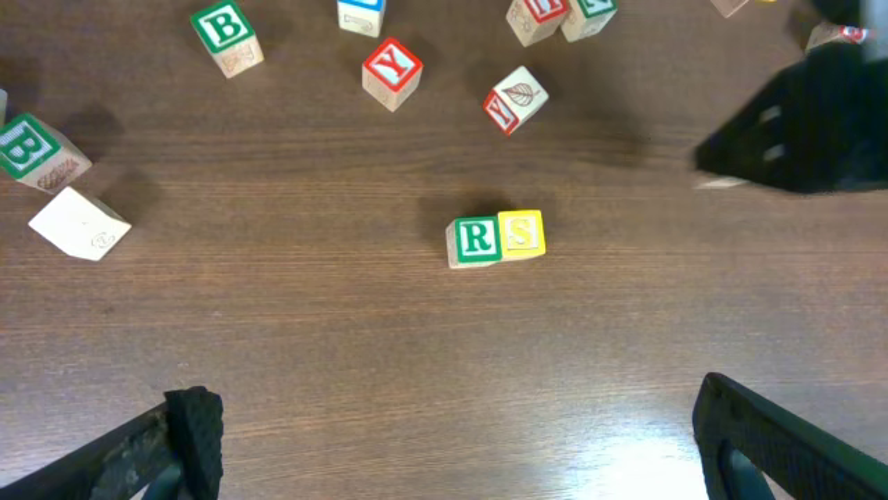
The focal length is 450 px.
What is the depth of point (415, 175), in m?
0.33
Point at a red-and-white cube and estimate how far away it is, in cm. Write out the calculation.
Pixel: (393, 67)
Edge pixels: (372, 94), (411, 54)
Size in pixels = √((411 − 372)² + (94 − 54)²) = 56 px
Real size ≈ 3.8 cm
Depth = focal length × real size ÷ size in pixels = 450 × 3.8 ÷ 56 = 30.5 cm
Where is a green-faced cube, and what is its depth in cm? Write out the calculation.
Pixel: (219, 22)
Edge pixels: (208, 49), (250, 25)
Size in pixels = √((250 − 208)² + (49 − 25)²) = 48 px
Real size ≈ 3.1 cm
Depth = focal length × real size ÷ size in pixels = 450 × 3.1 ÷ 48 = 29.1 cm
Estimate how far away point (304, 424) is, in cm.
29.1
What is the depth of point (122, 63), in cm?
30.2
